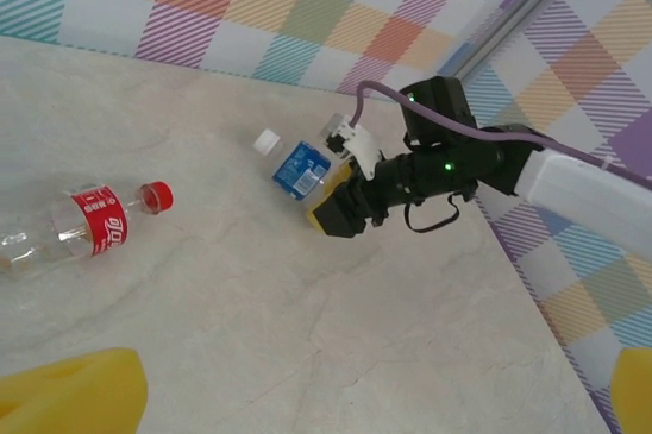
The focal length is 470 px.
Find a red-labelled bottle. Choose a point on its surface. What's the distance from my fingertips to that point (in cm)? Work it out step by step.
Where the fingertips would meet: pixel (377, 373), depth ≈ 9.3 cm
Red-labelled bottle: pixel (91, 219), depth ≈ 38.1 cm
Forward = object depth - fingertip depth = 38.1 - 9.3 = 28.8 cm
Right of the fingertips ≈ -23.3 cm
Down from the fingertips ≈ -1.6 cm
Total distance = sqrt(forward^2 + right^2 + down^2) = sqrt(28.8^2 + (-23.3)^2 + (-1.6)^2) = 37.1 cm
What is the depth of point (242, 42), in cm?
66.9
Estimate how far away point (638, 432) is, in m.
0.085
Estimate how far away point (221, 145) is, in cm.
59.9
